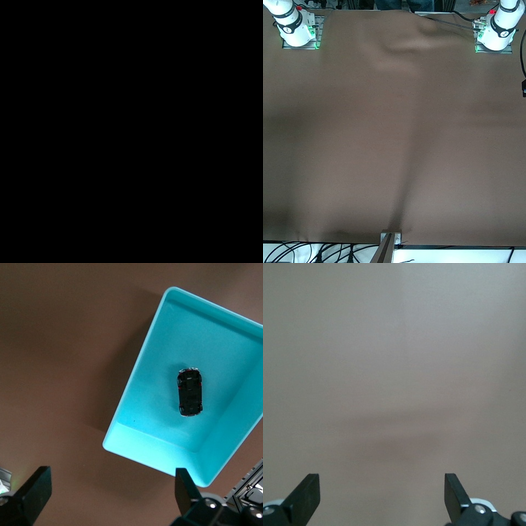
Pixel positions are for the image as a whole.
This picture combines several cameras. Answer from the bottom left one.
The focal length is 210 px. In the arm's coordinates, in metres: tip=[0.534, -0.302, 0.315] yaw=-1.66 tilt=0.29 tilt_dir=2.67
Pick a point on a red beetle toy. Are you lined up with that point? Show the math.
Red beetle toy: pixel (189, 393)
Spot straight below the gripper: (138, 367)
Offset right in the picture ≈ 0.108 m
Offset up in the picture ≈ -0.048 m
Picture right, in the arm's axes = (cos(yaw), sin(yaw)) = (cos(-1.66), sin(-1.66)) = (-0.089, -0.996)
Picture up, in the arm's axes = (-sin(yaw), cos(yaw)) = (0.996, -0.089)
Move = offset right * picture right + offset up * picture up = 0.108 * (-0.089, -0.996) + (-0.048) * (0.996, -0.089) = (-0.057, -0.103) m
Goal = tip + move = (0.534, -0.302) + (-0.057, -0.103) = (0.477, -0.405) m
Length of the move = sqrt((-0.057)^2 + (-0.103)^2) = 0.118 m
Lined up (within 0.02 m)? 0.118 >= 0.02, so no
